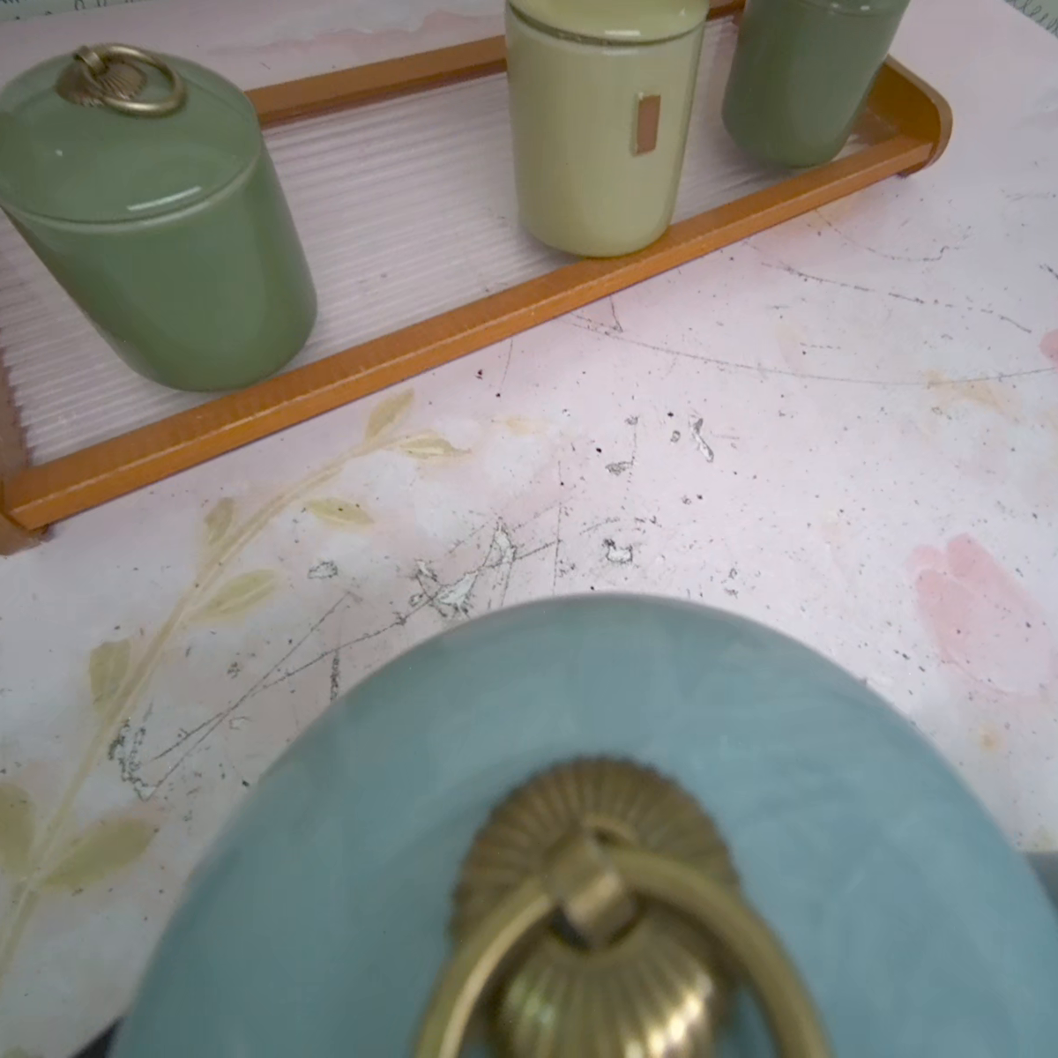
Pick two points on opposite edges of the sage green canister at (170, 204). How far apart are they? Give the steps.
True size ≈ 7.3 cm
Edges: (63, 287), (261, 136)
Size in pixels = sqrt((261 - 63)^2 + (287 - 136)^2) = 249 px
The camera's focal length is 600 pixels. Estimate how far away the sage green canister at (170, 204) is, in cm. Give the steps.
Distance = focal length * true size / size in pixels = 600 * 7.3 / 249 = 17.6 cm
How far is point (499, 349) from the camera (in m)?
0.277
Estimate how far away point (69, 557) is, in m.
0.211
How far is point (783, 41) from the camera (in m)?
0.282
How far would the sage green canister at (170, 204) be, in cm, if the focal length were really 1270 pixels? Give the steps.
Distance = focal length * true size / size in pixels = 1270 * 7.3 / 249 = 37.2 cm
